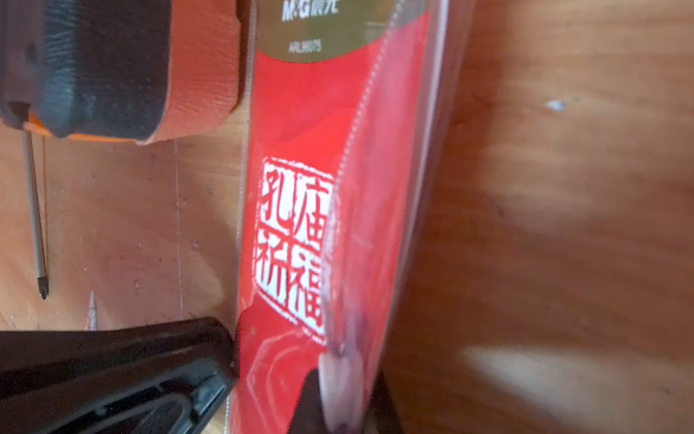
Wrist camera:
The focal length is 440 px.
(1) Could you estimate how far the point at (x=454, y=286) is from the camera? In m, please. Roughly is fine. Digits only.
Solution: 0.09
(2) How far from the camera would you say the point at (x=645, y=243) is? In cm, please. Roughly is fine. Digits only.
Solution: 7
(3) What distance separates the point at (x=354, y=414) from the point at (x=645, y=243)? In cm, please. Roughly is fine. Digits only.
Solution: 6
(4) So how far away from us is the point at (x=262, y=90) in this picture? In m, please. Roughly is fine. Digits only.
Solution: 0.12
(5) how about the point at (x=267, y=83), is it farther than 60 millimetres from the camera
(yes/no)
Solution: yes
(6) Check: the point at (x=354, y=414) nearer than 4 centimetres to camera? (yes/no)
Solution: no
